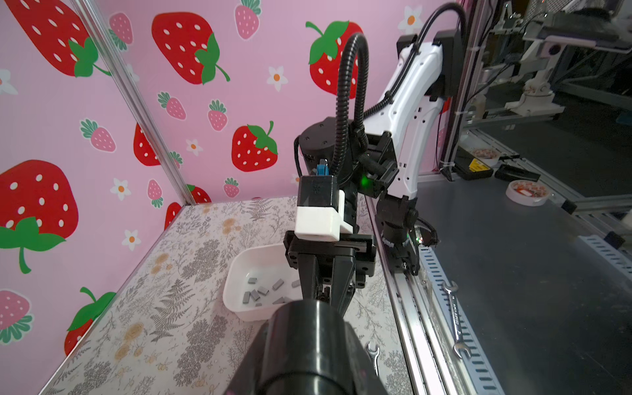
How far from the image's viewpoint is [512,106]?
1.054m

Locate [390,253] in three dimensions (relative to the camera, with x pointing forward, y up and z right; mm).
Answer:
(565, -113, 214)

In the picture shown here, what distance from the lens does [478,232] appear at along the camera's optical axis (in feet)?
1.923

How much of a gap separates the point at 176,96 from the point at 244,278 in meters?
0.595

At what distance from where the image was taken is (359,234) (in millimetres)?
238

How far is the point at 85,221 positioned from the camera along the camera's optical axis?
57.4 centimetres

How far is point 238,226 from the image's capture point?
29.49 inches

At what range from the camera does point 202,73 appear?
676 mm

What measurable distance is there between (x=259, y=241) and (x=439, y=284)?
488 millimetres

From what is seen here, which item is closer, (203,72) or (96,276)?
(96,276)

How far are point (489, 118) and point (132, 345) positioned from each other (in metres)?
1.545

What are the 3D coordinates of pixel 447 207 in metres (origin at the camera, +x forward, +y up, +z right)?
(0.674, -0.003, 0.429)

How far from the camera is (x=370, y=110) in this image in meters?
0.346

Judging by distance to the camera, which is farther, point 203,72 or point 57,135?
point 203,72

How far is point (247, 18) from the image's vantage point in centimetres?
59.1

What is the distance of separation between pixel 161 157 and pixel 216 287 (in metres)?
0.541

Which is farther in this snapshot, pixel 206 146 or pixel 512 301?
pixel 206 146
